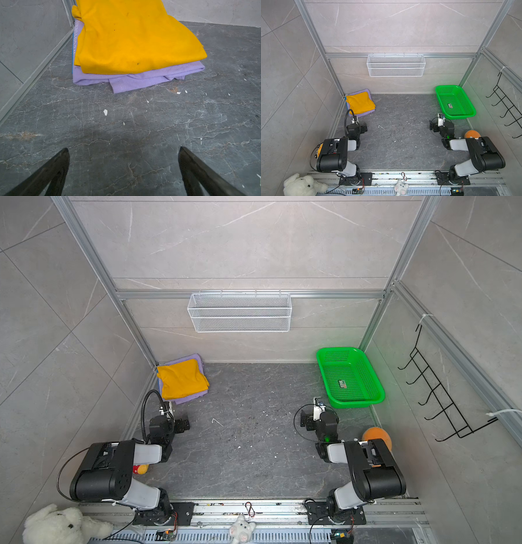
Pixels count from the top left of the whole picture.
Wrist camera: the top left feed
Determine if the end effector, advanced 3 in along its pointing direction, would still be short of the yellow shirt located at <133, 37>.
yep
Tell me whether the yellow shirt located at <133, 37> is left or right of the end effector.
I'd say right.
